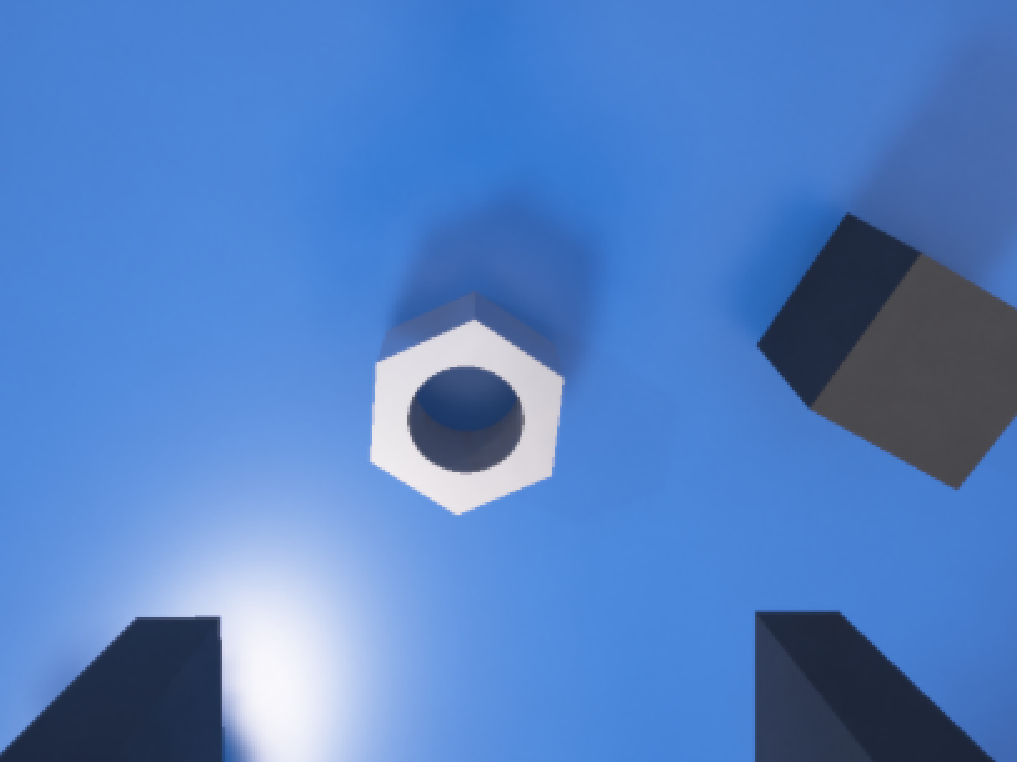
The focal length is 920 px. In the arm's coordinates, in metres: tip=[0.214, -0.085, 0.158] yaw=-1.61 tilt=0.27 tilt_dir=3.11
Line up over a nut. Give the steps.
Nut: at (458, 453)
Where the gripper would land: (485, 419)
Gap right in the picture ≈ -0.006 m
Gap up in the picture ≈ -0.003 m
Picture right, in the arm's axes = (cos(yaw), sin(yaw)) = (cos(-1.61), sin(-1.61)) = (-0.039, -0.999)
Picture up, in the arm's axes = (-sin(yaw), cos(yaw)) = (0.999, -0.039)
Move = gap right × picture right + gap up × picture up = -0.006 × (-0.039, -0.999) + (-0.003) × (0.999, -0.039) = (-0.003, 0.006) m
Target = tip + move = (0.214, -0.085) + (-0.003, 0.006) = (0.211, -0.079) m
Distance to move = √((-0.003)² + 0.006²) = 0.007 m
Lined up to begin with (within 0.02 m)? 0.007 < 0.02, so yes
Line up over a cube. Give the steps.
Cube: at (908, 351)
Where the gripper would land: (485, 419)
Gap right in the picture ≈ 0.079 m
Gap up in the picture ≈ 0.029 m
Picture right, in the arm's axes = (cos(yaw), sin(yaw)) = (cos(-1.61), sin(-1.61)) = (-0.039, -0.999)
Picture up, in the arm's axes = (-sin(yaw), cos(yaw)) = (0.999, -0.039)
Move = gap right × picture right + gap up × picture up = 0.079 × (-0.039, -0.999) + 0.029 × (0.999, -0.039) = (0.026, -0.080) m
Target = tip + move = (0.214, -0.085) + (0.026, -0.080) = (0.240, -0.165) m
Distance to move = √(0.026² + (-0.080)²) = 0.084 m
Lined up to begin with (within 0.02 m)? 0.084 ≥ 0.02, so no
